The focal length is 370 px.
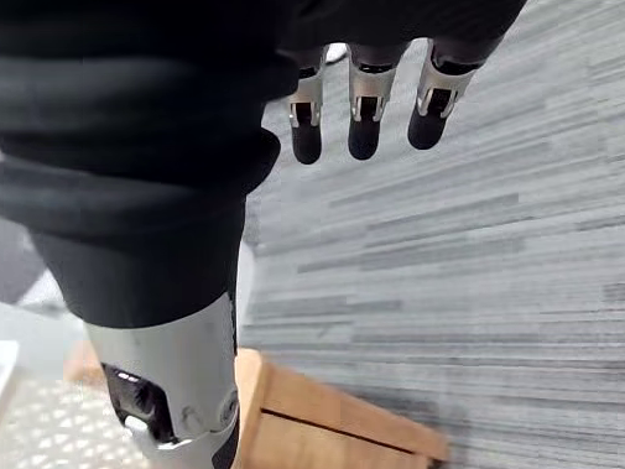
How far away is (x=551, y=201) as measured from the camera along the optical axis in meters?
0.680

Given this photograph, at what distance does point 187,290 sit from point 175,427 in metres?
0.035

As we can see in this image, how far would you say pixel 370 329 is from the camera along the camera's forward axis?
0.755 m

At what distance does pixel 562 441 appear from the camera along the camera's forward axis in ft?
1.687

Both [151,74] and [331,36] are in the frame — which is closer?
[151,74]

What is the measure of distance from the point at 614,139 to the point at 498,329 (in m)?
0.406

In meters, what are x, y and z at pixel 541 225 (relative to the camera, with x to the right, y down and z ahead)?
(0.407, -0.015, 0.666)

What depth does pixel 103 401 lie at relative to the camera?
1.055 feet

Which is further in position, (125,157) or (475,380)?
(475,380)

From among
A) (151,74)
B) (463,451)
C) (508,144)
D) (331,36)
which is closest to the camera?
(151,74)

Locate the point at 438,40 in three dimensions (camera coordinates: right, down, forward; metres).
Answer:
(0.028, -0.044, 0.084)

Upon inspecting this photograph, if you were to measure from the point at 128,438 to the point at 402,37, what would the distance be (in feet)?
1.218

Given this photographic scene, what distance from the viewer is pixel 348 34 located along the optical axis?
0.251 feet

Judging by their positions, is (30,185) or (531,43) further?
(531,43)

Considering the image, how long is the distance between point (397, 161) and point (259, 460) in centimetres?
73.8

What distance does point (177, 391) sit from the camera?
2.90 inches

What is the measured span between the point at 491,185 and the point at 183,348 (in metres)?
0.802

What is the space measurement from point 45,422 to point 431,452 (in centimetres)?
53.0

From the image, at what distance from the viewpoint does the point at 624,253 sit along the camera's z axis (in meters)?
0.579

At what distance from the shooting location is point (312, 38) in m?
0.074

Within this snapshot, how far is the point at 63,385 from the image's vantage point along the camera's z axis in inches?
12.04

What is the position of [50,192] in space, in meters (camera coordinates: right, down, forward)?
(-0.036, -0.006, 0.051)

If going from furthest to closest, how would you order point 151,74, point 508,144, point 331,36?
point 508,144, point 331,36, point 151,74
